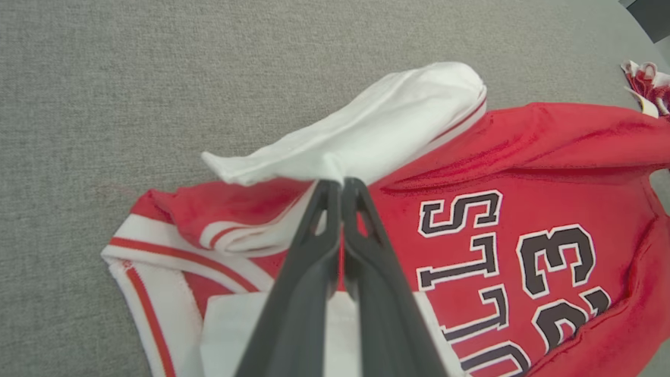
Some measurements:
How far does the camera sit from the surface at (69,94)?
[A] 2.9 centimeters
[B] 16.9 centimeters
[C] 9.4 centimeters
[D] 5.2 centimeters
B
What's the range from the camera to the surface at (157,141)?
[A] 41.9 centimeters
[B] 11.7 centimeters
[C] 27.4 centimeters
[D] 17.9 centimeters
D
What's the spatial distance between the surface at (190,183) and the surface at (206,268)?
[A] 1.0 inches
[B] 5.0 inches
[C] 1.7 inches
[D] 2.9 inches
C
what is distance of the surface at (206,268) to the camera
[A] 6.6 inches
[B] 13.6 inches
A
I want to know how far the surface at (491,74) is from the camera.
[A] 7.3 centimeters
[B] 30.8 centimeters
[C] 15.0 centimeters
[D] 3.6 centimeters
B
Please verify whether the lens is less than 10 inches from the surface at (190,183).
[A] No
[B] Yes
B
